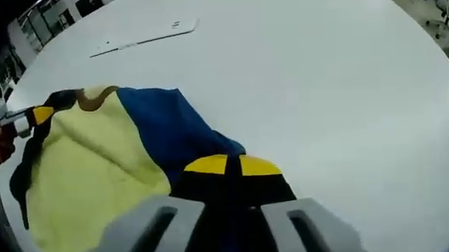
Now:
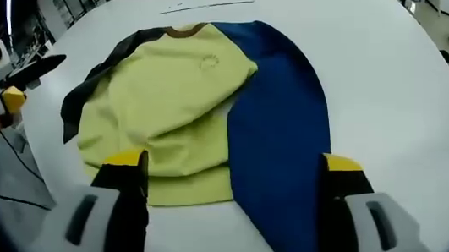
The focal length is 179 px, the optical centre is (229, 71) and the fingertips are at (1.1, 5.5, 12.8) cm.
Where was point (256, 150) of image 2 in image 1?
out of view
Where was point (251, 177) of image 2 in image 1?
out of view
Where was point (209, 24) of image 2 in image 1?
[114, 92]
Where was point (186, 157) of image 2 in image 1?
out of view
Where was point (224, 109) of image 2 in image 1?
out of view
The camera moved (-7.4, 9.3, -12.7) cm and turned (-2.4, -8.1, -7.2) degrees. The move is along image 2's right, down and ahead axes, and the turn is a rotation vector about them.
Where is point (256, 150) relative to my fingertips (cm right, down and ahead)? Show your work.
In image 1: out of view, so can't triangulate
Estimated depth ≈ 15.7 cm
Right of the camera ≈ 2.6 cm
Down from the camera ≈ 7.5 cm
Offset = (right, down, depth) − fingertips = (2.6, 7.5, 15.7) − (1.1, 5.5, 12.8) = (1.5, 2.0, 2.9) cm
Would closing now pinch that exact spot? no
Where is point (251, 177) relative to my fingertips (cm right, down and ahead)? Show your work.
In image 1: out of view, so can't triangulate
Estimated depth ≈ 14.0 cm
Right of the camera ≈ 2.0 cm
Down from the camera ≈ 9.5 cm
Offset = (right, down, depth) − fingertips = (2.0, 9.5, 14.0) − (1.1, 5.5, 12.8) = (0.9, 4.0, 1.2) cm
Would closing now pinch that exact spot? no
